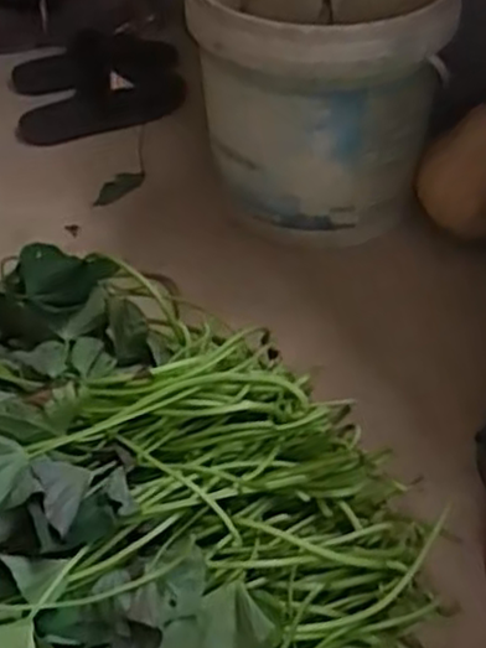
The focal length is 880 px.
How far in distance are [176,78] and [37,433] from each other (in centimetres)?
81.2

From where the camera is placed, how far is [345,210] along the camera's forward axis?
41.80 inches

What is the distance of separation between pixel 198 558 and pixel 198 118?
2.685ft

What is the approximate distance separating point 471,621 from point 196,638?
0.259 meters

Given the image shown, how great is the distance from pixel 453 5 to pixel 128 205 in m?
0.503

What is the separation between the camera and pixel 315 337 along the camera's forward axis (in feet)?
3.230

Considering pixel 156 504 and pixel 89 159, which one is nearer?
pixel 156 504

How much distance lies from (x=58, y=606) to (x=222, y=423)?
210 millimetres

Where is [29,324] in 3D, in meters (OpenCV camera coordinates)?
(-0.235, 0.000, 0.965)

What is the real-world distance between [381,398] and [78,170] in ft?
1.956

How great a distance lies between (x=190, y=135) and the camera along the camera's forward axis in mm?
1299

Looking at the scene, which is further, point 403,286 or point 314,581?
point 403,286

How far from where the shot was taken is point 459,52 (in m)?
1.149

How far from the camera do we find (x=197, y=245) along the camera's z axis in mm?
1119

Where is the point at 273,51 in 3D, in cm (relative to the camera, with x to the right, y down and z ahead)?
(3.2, -28.8, 92.4)

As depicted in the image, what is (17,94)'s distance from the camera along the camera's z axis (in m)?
1.393

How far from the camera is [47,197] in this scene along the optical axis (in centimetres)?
121.1

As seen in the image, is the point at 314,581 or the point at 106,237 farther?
the point at 106,237

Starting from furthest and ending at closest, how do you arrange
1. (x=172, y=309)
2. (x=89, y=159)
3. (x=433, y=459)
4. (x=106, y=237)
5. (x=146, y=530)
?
(x=89, y=159), (x=106, y=237), (x=172, y=309), (x=433, y=459), (x=146, y=530)

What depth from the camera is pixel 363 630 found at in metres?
0.693

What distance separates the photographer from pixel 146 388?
0.755 m

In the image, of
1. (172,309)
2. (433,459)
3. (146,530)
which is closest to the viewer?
(146,530)

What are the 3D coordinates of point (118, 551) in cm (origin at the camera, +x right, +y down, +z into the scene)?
(-9.6, 17.6, 67.5)
